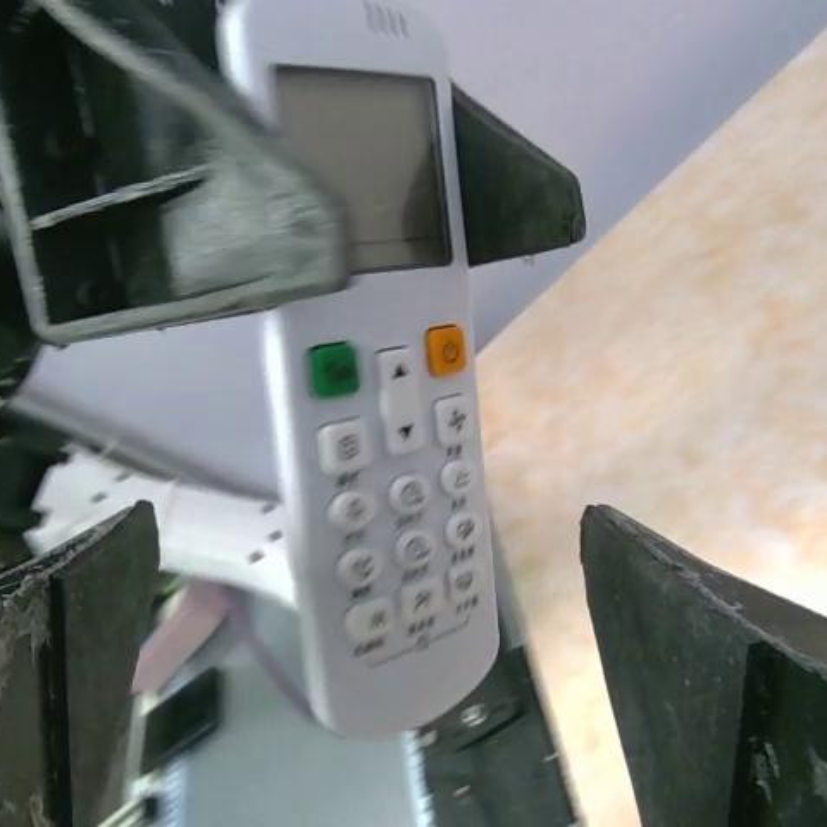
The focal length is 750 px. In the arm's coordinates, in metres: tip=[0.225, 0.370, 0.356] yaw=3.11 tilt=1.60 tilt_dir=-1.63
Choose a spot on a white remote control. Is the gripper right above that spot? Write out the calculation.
White remote control: pixel (335, 64)
Going straight down, the gripper lands: right of the picture
Offset right in the picture ≈ 0.048 m, ignoring height (the point only appears left of the landing spot because of the viewpoint)
Offset up in the picture ≈ 0.046 m
Picture right, in the arm's axes = (cos(yaw), sin(yaw)) = (cos(3.11), sin(3.11)) = (-1.000, 0.032)
Picture up, in the arm's axes = (-sin(yaw), cos(yaw)) = (-0.032, -1.000)
Move = offset right * picture right + offset up * picture up = 0.048 * (-1.000, 0.032) + 0.046 * (-0.032, -1.000) = (-0.049, -0.044) m
Goal = tip + move = (0.225, 0.370) + (-0.049, -0.044) = (0.176, 0.326) m
Length of the move = sqrt((-0.049)^2 + (-0.044)^2) = 0.066 m
Lined up (within 0.02 m)? 0.066 >= 0.02, so no
